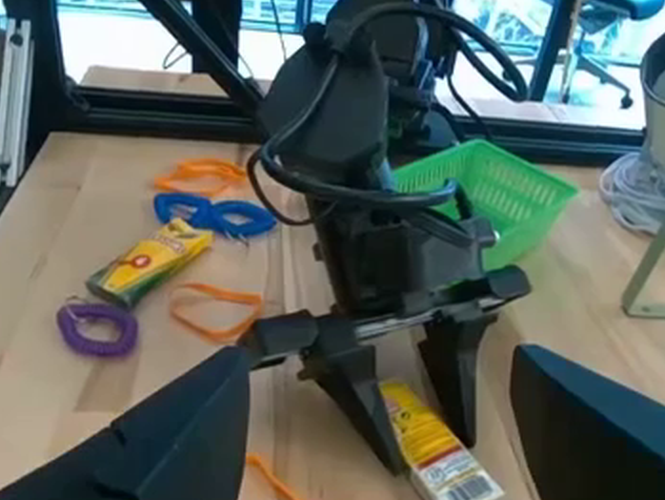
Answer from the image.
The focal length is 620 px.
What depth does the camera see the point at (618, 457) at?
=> Approximately 0.07 m.
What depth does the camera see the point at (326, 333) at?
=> Approximately 0.32 m.
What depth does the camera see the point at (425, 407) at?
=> Approximately 0.37 m.
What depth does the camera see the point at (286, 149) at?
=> Approximately 0.30 m.
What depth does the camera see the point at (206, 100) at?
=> Approximately 0.67 m.
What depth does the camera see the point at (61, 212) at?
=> Approximately 0.51 m.
